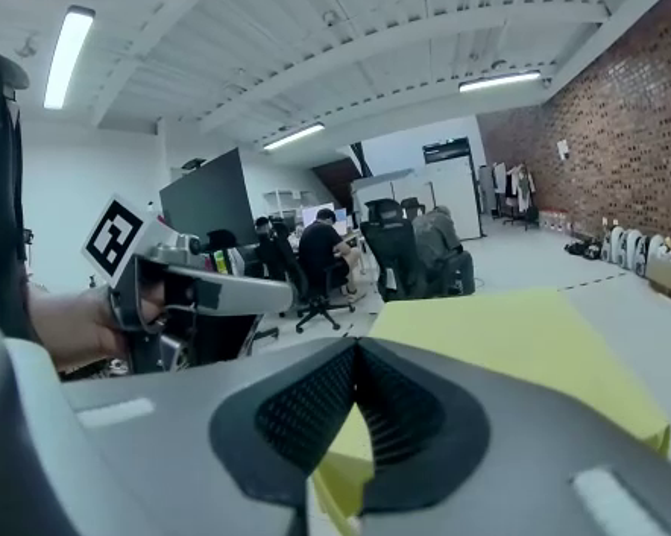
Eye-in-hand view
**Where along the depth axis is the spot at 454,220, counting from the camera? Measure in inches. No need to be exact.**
174 in.

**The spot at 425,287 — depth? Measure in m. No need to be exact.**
1.56 m.

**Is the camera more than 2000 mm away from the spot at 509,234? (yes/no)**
Yes.

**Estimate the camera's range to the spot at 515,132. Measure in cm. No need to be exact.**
388 cm.

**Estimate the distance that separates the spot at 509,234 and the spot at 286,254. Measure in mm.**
4412 mm.

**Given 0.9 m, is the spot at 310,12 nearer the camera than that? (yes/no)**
No.

